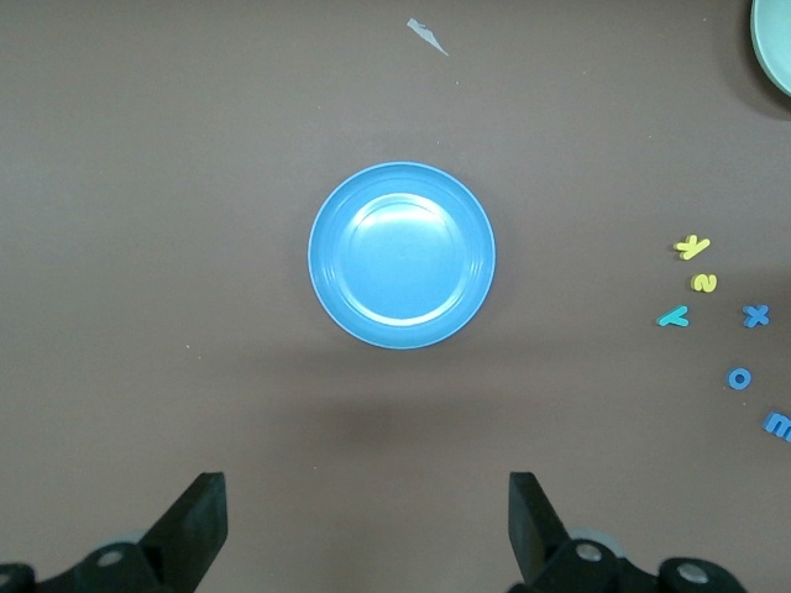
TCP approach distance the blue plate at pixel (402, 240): 366 millimeters.
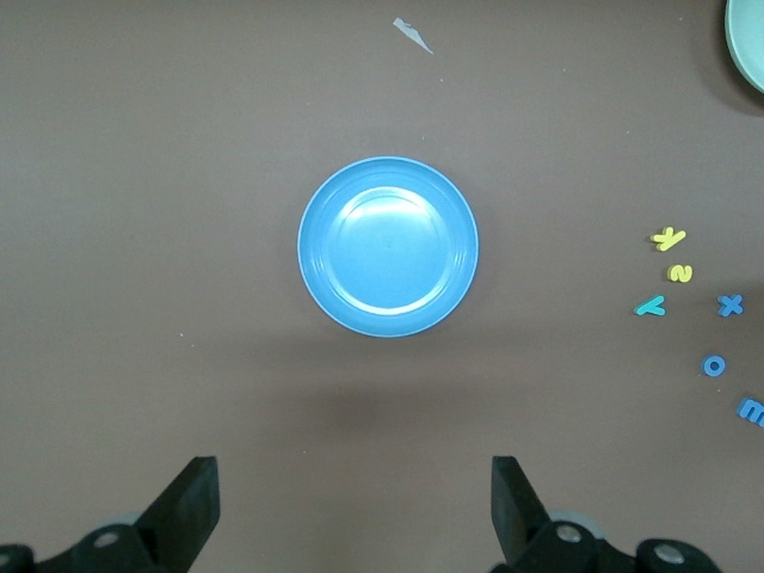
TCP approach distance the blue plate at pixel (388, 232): 366 millimeters.
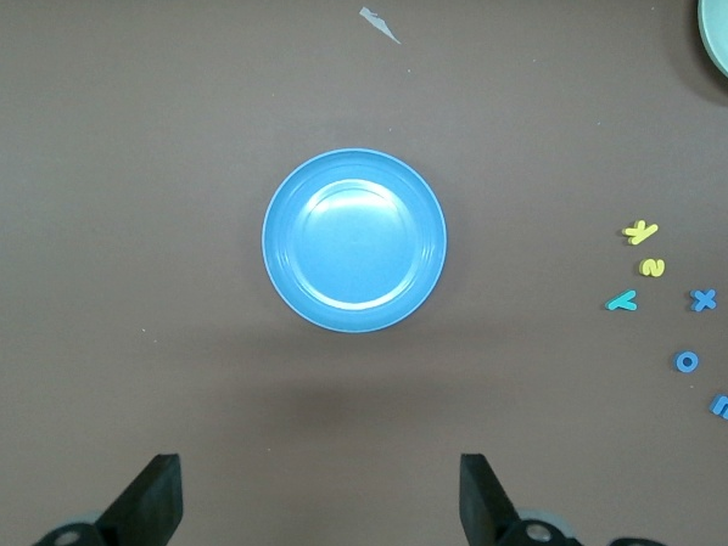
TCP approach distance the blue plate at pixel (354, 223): 366 millimeters.
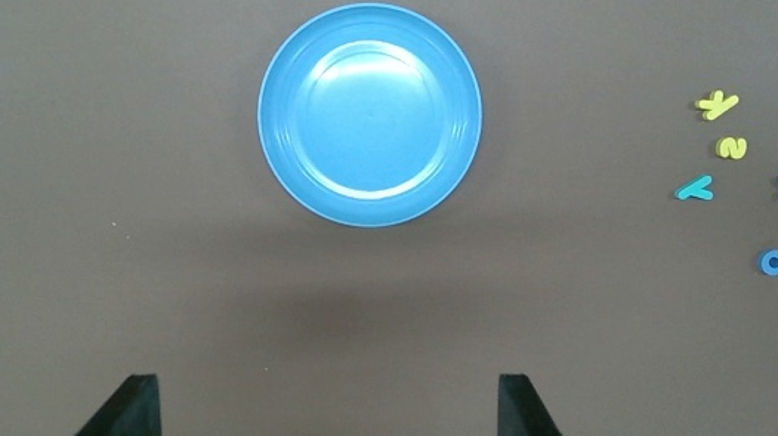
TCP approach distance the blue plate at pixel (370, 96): 366 millimeters.
